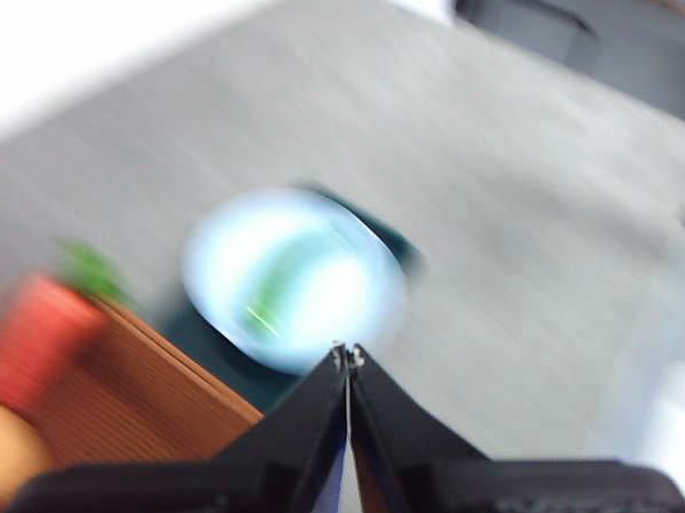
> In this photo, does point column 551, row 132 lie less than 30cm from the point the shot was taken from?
No
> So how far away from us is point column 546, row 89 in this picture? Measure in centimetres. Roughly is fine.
85cm
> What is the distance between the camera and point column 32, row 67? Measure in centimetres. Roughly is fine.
66cm
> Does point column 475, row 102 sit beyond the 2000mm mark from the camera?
No
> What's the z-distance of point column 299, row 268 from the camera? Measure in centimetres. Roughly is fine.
58cm
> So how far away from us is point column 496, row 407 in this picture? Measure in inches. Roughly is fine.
19in
